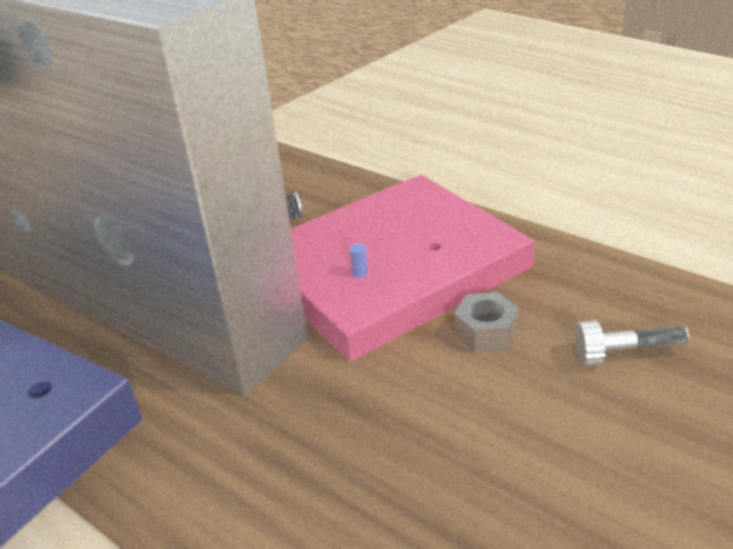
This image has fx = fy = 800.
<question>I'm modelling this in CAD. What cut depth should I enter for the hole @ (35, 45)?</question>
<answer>approx. 6 millimetres</answer>
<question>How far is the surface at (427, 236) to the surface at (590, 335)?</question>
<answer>approx. 81 millimetres</answer>
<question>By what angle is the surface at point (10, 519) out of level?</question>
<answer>approx. 90 deg</answer>
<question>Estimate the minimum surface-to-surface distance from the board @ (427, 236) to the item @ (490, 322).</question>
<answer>approx. 7 millimetres</answer>
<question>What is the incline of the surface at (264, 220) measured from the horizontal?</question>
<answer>approx. 90 deg</answer>
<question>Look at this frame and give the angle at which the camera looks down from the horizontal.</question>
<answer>approx. 36 deg</answer>
